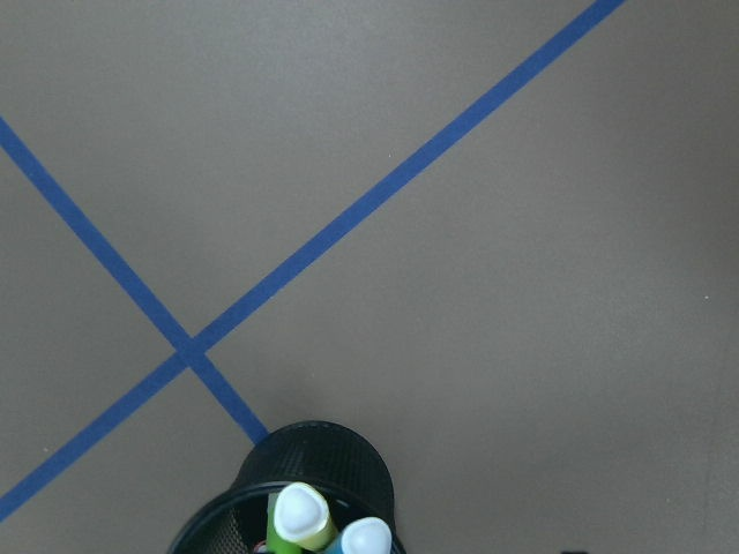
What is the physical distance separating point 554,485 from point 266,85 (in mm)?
259

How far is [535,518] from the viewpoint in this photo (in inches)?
10.96

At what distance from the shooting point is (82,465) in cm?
27.7

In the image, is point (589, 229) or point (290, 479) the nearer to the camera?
point (290, 479)

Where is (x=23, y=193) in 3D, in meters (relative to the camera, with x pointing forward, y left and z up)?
(0.279, 0.182, 0.043)

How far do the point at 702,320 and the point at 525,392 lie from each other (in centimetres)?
10.1

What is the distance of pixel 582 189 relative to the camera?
281mm

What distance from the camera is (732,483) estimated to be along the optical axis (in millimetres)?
279

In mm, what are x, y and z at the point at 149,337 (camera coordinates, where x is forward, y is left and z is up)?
(278, 115, -33)

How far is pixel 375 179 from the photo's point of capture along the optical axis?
0.28m

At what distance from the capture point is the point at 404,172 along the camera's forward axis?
11.03 inches

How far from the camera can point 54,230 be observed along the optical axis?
27.9 centimetres

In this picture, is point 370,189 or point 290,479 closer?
point 290,479

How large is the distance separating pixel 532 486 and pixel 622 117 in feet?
0.66

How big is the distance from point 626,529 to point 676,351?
0.10 meters

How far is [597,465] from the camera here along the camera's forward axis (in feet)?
0.92

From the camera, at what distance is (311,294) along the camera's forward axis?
11.01 inches

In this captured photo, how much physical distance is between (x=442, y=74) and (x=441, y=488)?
21.8 centimetres

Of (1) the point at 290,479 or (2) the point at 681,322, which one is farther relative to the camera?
(2) the point at 681,322

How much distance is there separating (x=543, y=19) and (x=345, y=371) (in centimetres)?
21.4

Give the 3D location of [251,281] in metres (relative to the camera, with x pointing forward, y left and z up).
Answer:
(0.279, 0.062, -0.003)
